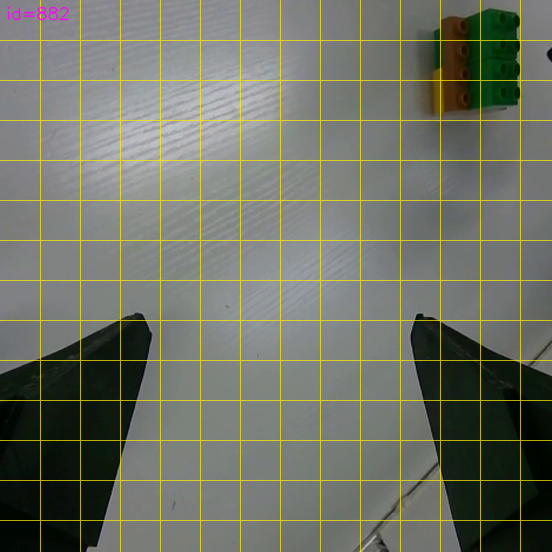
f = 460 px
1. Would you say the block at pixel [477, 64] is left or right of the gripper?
right
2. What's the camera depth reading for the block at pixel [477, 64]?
32.2 cm
